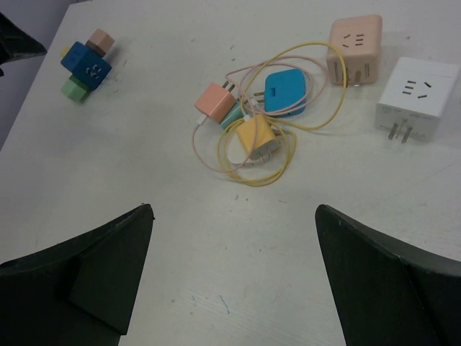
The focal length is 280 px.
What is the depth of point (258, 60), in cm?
44.0
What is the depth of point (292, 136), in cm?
37.6
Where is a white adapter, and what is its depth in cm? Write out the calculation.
Pixel: (420, 86)
Edges: (397, 138), (430, 61)
Size in the image = sqrt((430 - 397)**2 + (138 - 61)**2) = 84 px
Physical size ~ 8.4 cm
Depth = focal length * physical size / size in the image = 280 * 8.4 / 84 = 28.0 cm
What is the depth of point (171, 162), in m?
0.446
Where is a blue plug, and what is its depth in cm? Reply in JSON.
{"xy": [285, 86], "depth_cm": 38.7}
